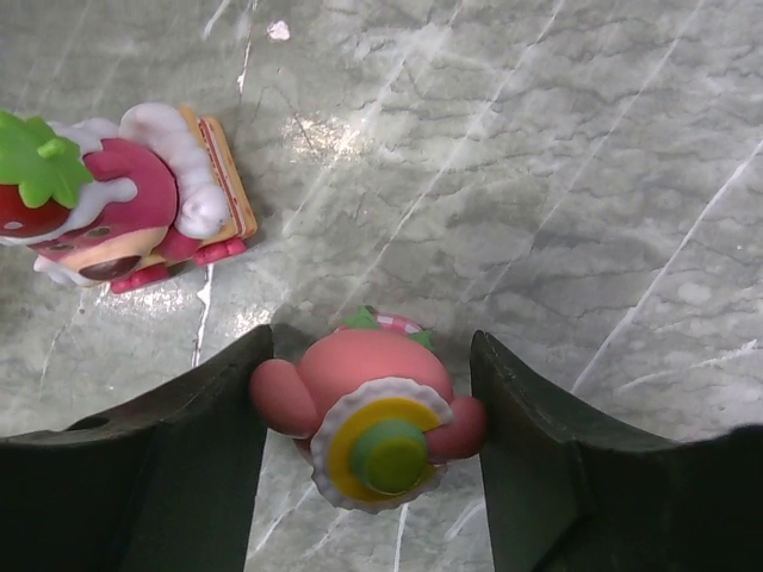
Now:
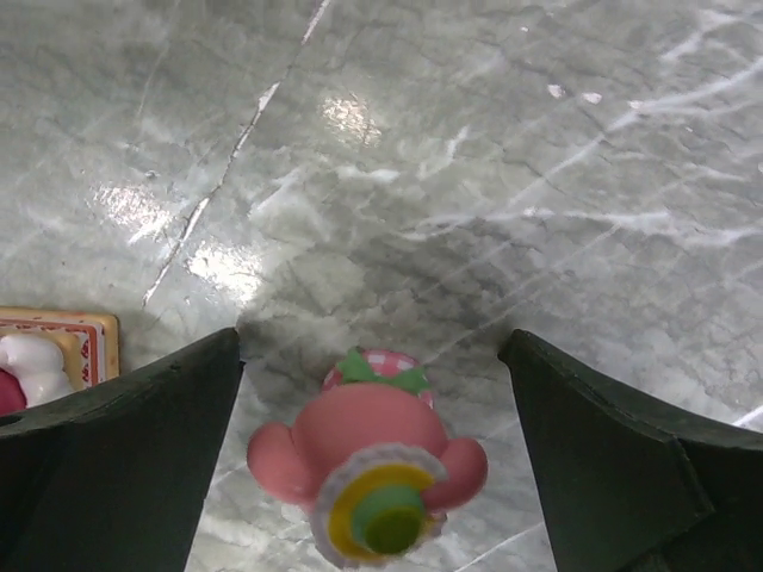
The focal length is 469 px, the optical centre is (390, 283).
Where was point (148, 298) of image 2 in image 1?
[241, 86]
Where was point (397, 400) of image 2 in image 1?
moved
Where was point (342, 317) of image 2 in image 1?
[440, 19]
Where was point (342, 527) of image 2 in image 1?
moved
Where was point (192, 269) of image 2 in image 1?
[274, 36]
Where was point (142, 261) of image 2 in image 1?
[223, 49]
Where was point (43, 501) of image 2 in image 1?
on the gripper
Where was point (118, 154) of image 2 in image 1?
out of view
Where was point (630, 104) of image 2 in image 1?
out of view
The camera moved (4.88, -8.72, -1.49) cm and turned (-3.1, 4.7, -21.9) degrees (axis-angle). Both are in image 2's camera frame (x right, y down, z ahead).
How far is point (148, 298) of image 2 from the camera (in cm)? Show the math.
Match in image 1: (241, 86)
Lens distortion: small
Without the rotation = (241, 86) rotated by (3.1, -4.7, 21.9) degrees = (288, -1)
Parallax in y = -1 - 298 = -299 px
Pixels from centre = -1 - 283 = -284 px
Depth = (focal length · move down - pixels from centre · move ahead) / parallax = (469 · (-8.72) - (-284) · (-1.49)) / (-299) = (-4089.68 - 423.16) / (-299) = -4512.84 / (-299) = 15.1 cm
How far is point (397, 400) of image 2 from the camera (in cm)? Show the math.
Match in image 1: it moved, so can't triangulate
Estimated depth ≈ 11.4 cm
